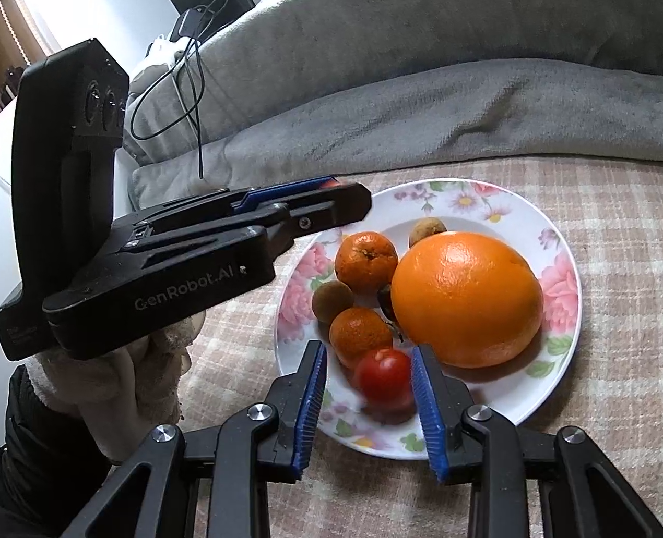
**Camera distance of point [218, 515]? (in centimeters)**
4.4 cm

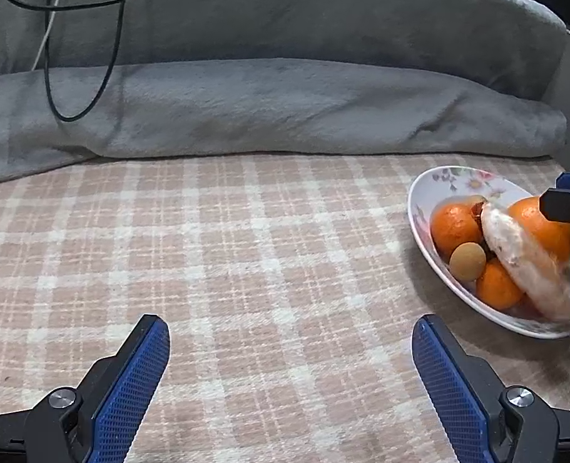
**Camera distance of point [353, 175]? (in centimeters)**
34.0 cm

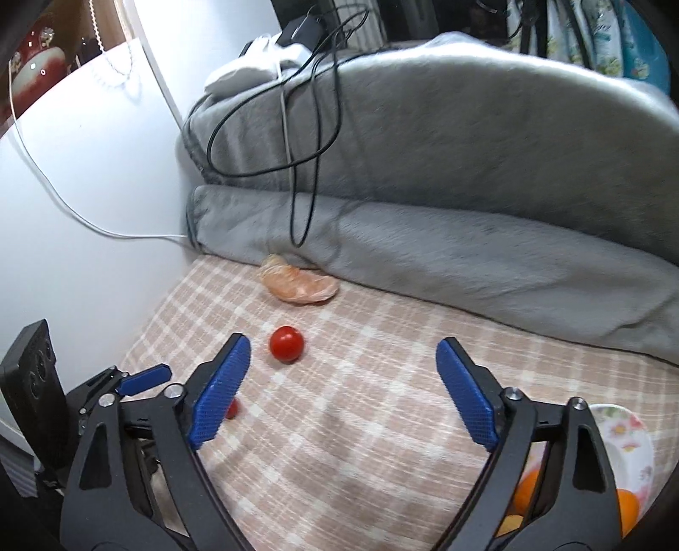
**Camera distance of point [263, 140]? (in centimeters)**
26.4 cm

